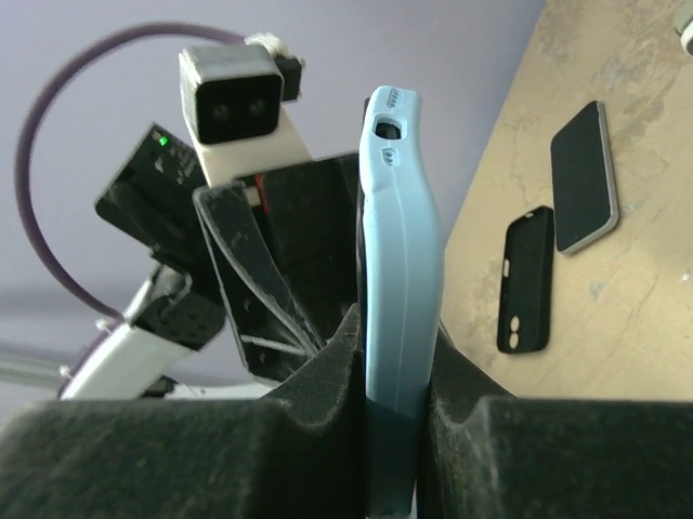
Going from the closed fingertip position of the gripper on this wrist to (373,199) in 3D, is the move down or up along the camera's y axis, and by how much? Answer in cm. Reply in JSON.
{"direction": "up", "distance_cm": 2.7}

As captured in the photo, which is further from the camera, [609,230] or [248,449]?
[609,230]

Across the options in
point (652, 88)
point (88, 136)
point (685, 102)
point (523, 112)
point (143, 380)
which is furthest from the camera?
point (88, 136)

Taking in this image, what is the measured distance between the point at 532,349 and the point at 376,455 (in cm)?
39.2

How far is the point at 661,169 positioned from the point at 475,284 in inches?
11.13

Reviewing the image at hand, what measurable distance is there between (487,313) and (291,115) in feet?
1.233

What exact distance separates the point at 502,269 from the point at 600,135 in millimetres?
173

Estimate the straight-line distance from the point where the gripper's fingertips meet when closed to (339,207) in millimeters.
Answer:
112

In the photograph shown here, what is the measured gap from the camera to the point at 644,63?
1.254 feet

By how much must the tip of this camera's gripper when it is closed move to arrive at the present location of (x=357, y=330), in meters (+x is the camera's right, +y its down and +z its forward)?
(-0.012, 0.000, -0.030)

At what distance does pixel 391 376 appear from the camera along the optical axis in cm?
7.9

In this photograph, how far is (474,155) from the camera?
69.4 centimetres

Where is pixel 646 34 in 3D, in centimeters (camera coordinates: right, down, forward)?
(26.4, -20.0, 38.7)

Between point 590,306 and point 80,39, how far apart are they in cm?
65.4

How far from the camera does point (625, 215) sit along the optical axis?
0.362 meters

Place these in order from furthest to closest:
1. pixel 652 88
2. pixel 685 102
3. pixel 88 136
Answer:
pixel 88 136
pixel 652 88
pixel 685 102

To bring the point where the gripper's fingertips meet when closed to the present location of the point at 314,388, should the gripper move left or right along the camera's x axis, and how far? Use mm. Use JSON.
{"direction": "left", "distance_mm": 20}

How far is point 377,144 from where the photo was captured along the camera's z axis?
0.087 meters

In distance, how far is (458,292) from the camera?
0.638 meters

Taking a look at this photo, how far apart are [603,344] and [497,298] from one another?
7.06 inches

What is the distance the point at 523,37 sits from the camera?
0.629 meters

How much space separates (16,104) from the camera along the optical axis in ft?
2.079

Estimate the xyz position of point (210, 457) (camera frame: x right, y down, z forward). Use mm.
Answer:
(-9, 14, 33)

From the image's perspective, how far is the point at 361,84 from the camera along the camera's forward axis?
25.61 inches

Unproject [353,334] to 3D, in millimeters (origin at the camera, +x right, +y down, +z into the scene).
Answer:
(2, 18, 116)

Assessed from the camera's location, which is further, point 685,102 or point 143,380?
point 143,380
